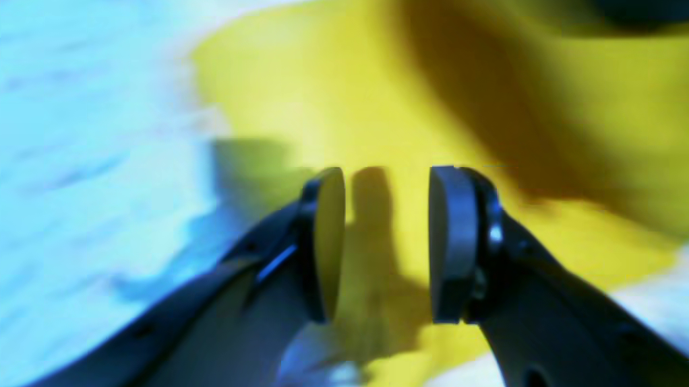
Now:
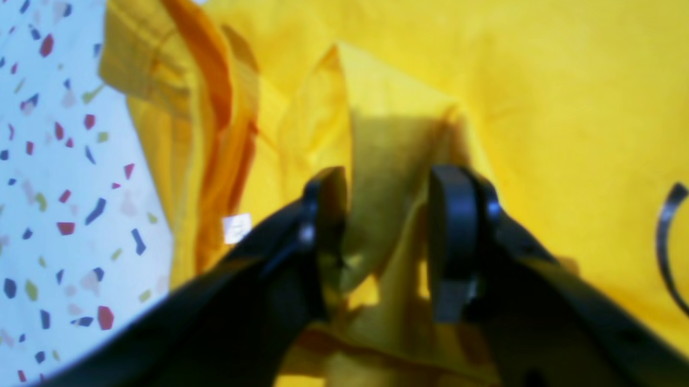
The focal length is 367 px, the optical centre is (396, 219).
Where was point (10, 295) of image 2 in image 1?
out of view
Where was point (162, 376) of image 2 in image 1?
on the gripper
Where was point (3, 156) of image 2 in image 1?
out of view
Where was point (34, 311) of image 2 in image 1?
out of view
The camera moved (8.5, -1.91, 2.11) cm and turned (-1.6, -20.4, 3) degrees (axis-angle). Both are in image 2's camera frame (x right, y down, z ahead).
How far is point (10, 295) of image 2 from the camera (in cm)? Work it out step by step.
In image 1: out of view, so can't triangulate
Depth by eye ≈ 22.8 cm
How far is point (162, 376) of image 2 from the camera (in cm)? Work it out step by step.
In image 1: it moves with the camera, so can't triangulate
Depth by eye ≈ 5.3 cm
